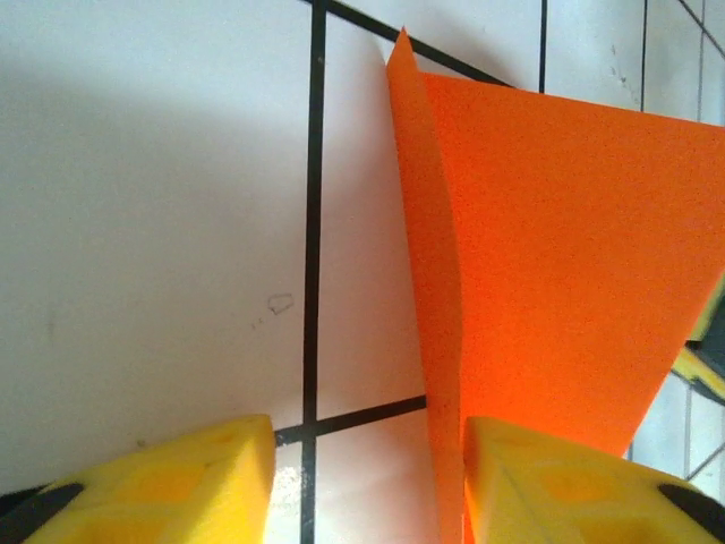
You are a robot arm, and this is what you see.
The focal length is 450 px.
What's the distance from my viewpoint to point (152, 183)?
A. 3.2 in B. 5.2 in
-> A
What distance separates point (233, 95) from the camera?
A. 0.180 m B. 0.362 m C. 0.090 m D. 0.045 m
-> C
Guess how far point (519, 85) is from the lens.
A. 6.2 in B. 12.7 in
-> A
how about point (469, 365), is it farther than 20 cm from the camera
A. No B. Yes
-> A
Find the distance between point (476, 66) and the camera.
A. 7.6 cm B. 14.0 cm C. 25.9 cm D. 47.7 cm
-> B
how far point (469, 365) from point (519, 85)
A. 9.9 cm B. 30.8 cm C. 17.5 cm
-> A
